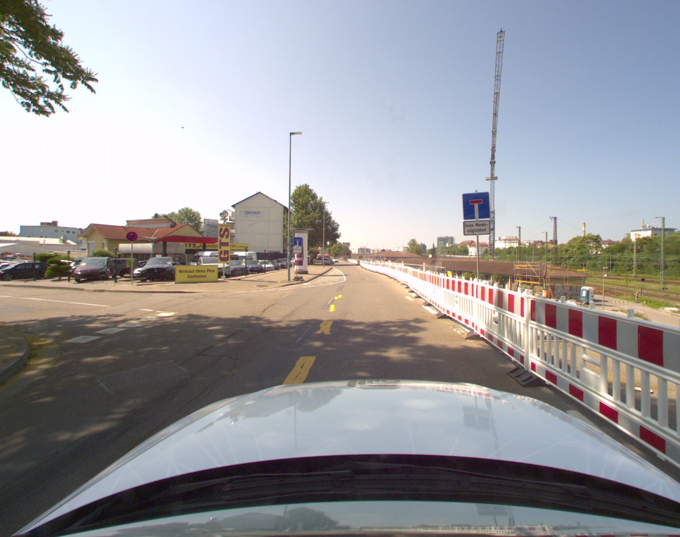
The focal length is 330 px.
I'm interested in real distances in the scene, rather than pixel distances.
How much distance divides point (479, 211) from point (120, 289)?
18.8 meters

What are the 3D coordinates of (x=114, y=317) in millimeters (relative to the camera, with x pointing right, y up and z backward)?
(-6090, -1292, -9604)

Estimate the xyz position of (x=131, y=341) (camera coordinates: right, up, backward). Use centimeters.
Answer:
(-386, -134, -656)

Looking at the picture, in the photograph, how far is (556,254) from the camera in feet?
234

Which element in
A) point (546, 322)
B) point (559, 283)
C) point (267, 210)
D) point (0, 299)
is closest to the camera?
point (546, 322)

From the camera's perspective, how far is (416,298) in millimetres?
11898

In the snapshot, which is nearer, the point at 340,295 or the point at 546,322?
the point at 546,322

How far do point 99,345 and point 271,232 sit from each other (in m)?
65.7

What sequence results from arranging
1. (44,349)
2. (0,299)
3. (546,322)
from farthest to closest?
(0,299) > (44,349) > (546,322)

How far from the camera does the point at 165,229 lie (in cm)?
5984

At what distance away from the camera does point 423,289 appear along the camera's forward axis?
11081mm

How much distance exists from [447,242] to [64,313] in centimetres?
1134

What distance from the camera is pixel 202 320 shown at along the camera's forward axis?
869 centimetres

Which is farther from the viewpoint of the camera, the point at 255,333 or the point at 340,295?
the point at 340,295

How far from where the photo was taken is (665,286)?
223 feet

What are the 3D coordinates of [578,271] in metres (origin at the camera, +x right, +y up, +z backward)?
(36.02, -0.47, -46.18)

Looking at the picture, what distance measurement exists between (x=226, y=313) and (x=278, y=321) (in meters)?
2.15

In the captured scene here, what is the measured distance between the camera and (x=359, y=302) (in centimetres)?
1130

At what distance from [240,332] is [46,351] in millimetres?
3110

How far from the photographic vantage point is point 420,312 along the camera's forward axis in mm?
8972

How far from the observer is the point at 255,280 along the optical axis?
74.0 ft

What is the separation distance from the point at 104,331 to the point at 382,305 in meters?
7.09

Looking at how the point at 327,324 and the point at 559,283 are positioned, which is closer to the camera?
the point at 327,324
